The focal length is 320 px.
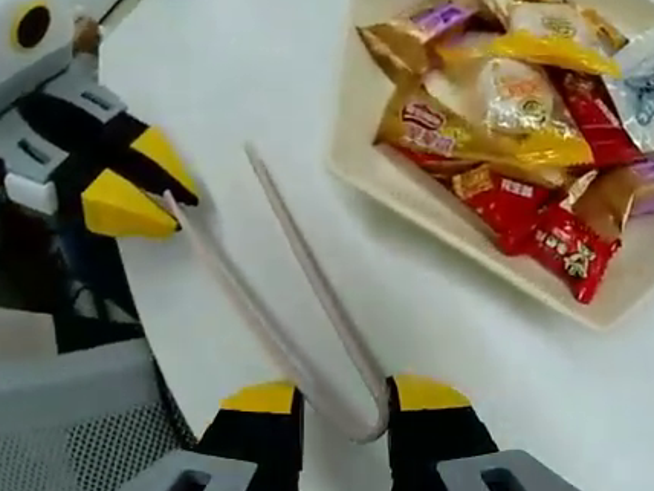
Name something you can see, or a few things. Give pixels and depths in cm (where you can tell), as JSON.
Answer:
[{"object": "grey mesh chair", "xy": [20, 444]}, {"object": "cream tray", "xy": [365, 77], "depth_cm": 13.2}]

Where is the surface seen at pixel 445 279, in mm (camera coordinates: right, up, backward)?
(48, -14, -125)

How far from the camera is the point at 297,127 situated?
165 mm

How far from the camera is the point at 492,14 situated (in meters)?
0.12

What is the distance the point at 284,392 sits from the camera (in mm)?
95

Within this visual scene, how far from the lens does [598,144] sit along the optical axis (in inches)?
3.60

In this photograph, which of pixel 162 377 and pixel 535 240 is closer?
pixel 535 240

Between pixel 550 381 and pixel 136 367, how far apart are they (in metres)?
0.23

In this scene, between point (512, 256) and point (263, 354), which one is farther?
point (263, 354)

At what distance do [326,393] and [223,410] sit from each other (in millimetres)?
62

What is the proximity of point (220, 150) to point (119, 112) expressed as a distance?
0.221ft

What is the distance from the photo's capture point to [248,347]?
0.494 feet

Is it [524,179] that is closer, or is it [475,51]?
[524,179]

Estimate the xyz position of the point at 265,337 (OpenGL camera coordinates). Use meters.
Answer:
(-0.028, -0.042, -0.141)

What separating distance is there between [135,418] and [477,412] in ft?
0.67

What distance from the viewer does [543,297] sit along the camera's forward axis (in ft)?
0.27

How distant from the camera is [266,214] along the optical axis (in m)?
0.16

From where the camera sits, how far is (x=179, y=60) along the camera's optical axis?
0.752 ft
